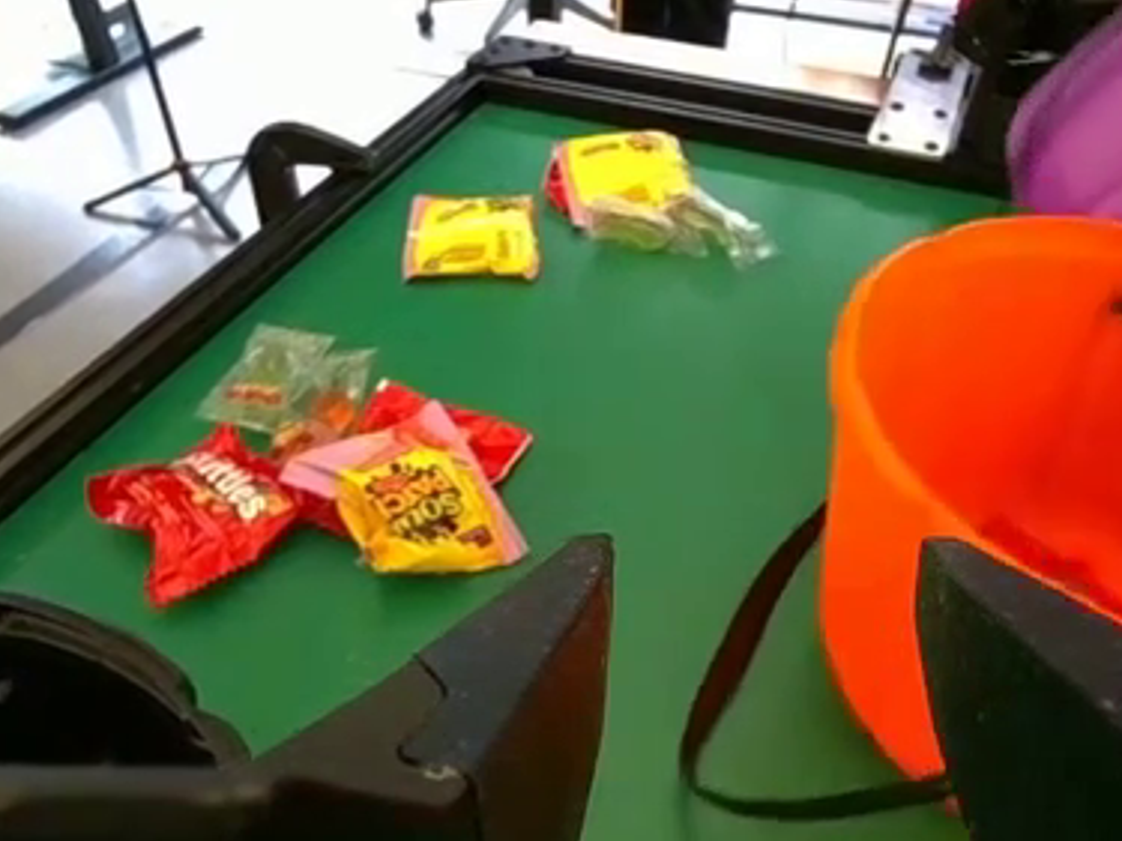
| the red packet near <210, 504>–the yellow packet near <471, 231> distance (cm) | 22.9 |
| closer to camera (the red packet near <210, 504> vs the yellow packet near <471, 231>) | red packet |
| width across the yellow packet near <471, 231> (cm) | 7.0 |
